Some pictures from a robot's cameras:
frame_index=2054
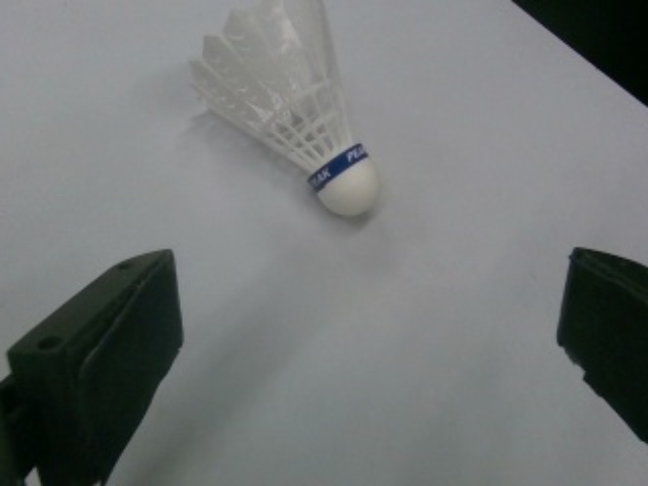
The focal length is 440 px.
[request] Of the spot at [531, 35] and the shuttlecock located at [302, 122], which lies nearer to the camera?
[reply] The shuttlecock located at [302, 122].
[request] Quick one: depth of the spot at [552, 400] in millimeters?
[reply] 170 millimetres.
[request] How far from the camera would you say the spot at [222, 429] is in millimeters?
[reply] 132 millimetres.
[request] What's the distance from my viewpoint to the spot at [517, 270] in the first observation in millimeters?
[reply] 198 millimetres.
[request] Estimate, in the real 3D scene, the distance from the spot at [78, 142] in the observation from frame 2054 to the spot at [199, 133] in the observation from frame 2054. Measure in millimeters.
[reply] 46 millimetres.
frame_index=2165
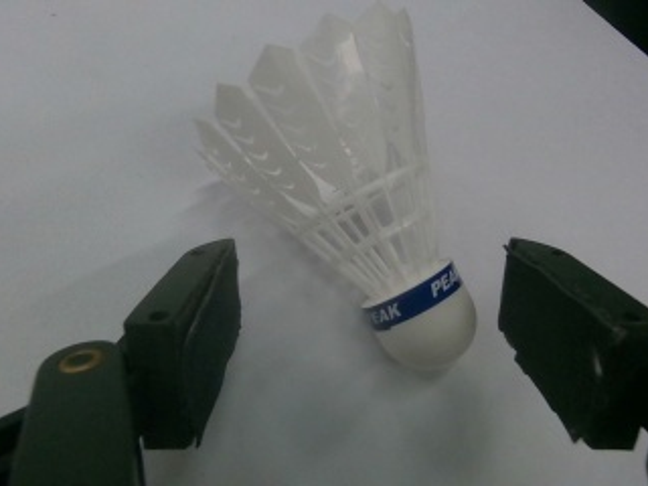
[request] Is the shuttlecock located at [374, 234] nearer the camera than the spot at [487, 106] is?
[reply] Yep.
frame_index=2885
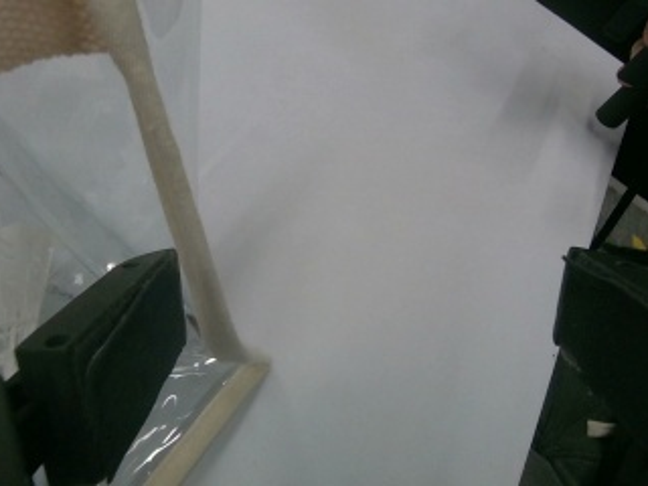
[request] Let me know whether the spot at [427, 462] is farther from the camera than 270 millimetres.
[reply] Nope.
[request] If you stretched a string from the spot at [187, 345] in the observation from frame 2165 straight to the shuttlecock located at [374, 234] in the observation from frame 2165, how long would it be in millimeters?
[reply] 51 millimetres.
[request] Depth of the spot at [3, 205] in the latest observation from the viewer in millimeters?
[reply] 202 millimetres.
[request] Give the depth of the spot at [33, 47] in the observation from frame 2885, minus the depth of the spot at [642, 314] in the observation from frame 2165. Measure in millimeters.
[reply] 20 millimetres.
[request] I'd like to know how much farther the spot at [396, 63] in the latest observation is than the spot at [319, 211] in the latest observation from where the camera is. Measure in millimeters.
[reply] 96 millimetres.
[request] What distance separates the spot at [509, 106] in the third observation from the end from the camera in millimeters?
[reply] 258 millimetres.
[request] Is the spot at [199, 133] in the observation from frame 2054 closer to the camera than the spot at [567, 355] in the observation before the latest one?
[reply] Nope.
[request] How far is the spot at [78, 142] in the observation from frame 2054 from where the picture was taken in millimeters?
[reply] 166 millimetres.
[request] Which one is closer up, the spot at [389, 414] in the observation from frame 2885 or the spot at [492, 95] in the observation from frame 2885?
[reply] The spot at [389, 414] in the observation from frame 2885.
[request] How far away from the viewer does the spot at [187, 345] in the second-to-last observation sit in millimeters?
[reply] 68 millimetres.
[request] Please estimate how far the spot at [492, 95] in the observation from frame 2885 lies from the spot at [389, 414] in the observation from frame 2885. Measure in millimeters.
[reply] 292 millimetres.
